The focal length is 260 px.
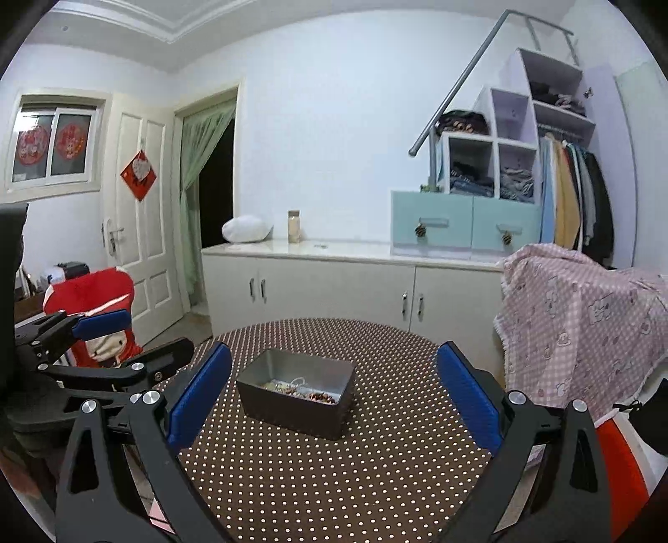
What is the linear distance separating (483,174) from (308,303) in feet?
3.660

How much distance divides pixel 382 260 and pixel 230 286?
81.7 cm

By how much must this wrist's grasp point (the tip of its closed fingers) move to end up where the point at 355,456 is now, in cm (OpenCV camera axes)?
(2.6, 18.1, 11.9)

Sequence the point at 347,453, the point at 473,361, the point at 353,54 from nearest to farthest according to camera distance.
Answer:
the point at 347,453 < the point at 473,361 < the point at 353,54

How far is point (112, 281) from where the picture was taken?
0.771 meters

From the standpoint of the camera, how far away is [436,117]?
966 mm

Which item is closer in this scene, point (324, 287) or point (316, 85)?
point (324, 287)

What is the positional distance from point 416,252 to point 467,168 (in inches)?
21.70

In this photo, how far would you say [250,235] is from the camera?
5.034ft

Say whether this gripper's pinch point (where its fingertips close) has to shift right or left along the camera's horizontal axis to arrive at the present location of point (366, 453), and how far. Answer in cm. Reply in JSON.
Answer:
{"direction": "right", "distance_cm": 3.9}

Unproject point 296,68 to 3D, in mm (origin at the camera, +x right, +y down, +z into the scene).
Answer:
(-259, -1422, 1374)

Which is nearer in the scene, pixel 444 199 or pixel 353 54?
pixel 444 199

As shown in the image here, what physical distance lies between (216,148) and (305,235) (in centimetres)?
137.3

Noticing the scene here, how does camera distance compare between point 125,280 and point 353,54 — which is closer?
point 125,280

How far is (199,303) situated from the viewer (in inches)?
96.98

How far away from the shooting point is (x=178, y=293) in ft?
6.939

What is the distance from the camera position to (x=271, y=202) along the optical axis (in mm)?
1656

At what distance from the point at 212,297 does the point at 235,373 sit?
1.107 meters

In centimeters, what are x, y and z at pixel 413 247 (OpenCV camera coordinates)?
(35.8, -11.5, 111.4)

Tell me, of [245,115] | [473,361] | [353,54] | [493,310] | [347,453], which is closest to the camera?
[347,453]

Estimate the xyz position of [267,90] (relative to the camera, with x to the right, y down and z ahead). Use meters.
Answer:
(-0.472, -1.306, 1.472)

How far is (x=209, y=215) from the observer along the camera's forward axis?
2.330 metres

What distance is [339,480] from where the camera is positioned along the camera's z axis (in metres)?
0.215

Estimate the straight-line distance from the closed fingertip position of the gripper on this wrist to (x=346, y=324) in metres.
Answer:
0.493

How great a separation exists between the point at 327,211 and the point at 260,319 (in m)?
0.751

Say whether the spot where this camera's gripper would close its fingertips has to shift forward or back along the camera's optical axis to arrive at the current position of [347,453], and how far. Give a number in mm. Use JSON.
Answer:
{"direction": "forward", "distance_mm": 125}

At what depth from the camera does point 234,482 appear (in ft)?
0.651
